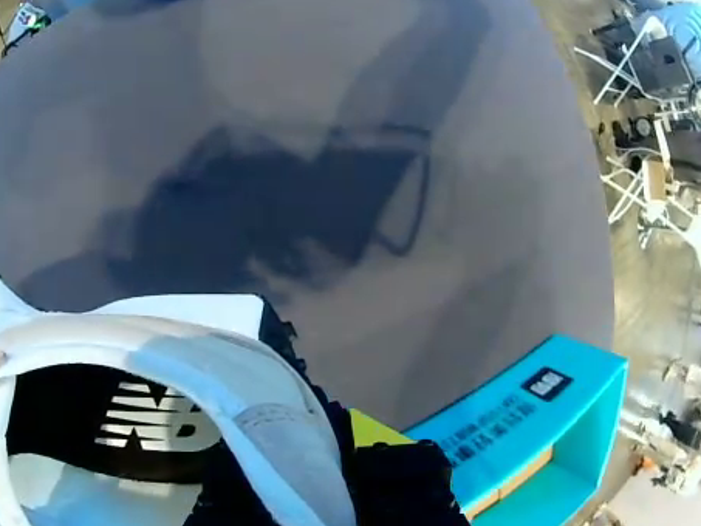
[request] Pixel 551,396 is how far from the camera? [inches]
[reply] 12.5 in
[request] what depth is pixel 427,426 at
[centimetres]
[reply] 35.5 cm
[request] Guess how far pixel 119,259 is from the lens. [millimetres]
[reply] 250 mm
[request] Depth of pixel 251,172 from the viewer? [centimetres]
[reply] 28.5 cm
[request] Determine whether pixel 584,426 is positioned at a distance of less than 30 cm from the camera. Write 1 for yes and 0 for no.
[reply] 0
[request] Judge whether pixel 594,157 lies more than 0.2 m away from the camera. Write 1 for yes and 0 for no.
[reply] 1
